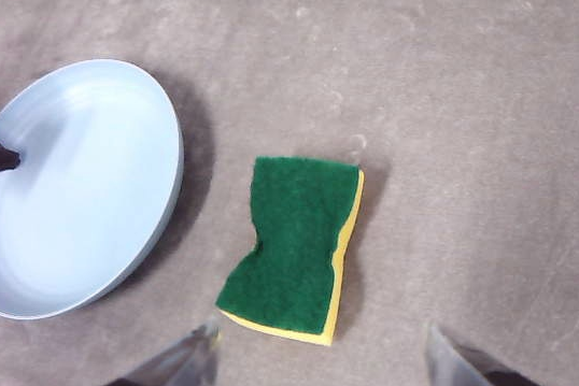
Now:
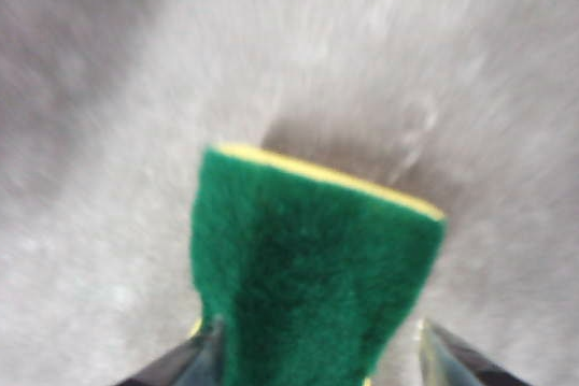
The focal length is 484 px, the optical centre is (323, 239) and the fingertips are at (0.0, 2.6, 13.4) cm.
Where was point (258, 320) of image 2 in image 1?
[279, 221]
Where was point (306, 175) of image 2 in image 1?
[297, 157]
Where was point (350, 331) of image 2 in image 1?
[321, 222]
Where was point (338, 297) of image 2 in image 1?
[314, 206]
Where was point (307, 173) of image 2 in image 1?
[298, 157]
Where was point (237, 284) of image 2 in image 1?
[269, 209]
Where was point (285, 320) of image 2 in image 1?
[290, 217]
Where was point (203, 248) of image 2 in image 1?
[255, 200]
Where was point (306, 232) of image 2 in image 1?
[298, 179]
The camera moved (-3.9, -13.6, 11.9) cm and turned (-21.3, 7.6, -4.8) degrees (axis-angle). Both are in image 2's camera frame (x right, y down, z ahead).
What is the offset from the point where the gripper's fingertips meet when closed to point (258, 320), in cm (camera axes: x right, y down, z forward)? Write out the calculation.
In image 1: (279, 221)
Lens distortion: small
Without the rotation = (279, 221) rotated by (21.3, -7.6, 4.8) degrees = (215, 19)
Disparity in y = 19 - 320 = -301 px
Pixels from centre = 19 - 239 = -220 px
Depth = (focal length * move down - pixels from centre * move ahead) / disparity = (484 * (-13.6) - (-220) * 11.9) / (-301) = (-6582.4 - (-2618)) / (-301) = -3964.4 / (-301) = 13.2 cm
Right of the camera = (x - centre x) * depth / focal length = (258 - 323) * 13.2 / 484 = -1.8 cm
Down from the camera = (y - centre y) * depth / focal length = (320 - 239) * 13.2 / 484 = 2.2 cm
From the fingertips = (right, down, depth) - fingertips = (-1.8, 2.2, 13.2) - (0.0, 2.6, 13.4) = (-1.8, -0.4, -0.2) cm
Between the fingers? yes
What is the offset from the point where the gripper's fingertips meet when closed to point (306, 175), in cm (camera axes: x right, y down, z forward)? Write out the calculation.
In image 1: (297, 157)
Lens distortion: small
Without the rotation = (297, 157) rotated by (21.3, -7.6, 4.8) degrees = (239, -60)
Disparity in y = -60 - 175 = -235 px
Pixels from centre = -60 - 239 = -299 px
Depth = (focal length * move down - pixels from centre * move ahead) / disparity = (484 * (-13.6) - (-299) * 11.9) / (-235) = (-6582.4 - (-3558.1)) / (-235) = -3024.3 / (-235) = 12.9 cm
Right of the camera = (x - centre x) * depth / focal length = (306 - 323) * 12.9 / 484 = -0.5 cm
Down from the camera = (y - centre y) * depth / focal length = (175 - 239) * 12.9 / 484 = -1.7 cm
From the fingertips = (right, down, depth) - fingertips = (-0.5, -1.7, 12.9) - (0.0, 2.6, 13.4) = (-0.5, -4.3, -0.5) cm
Between the fingers? no
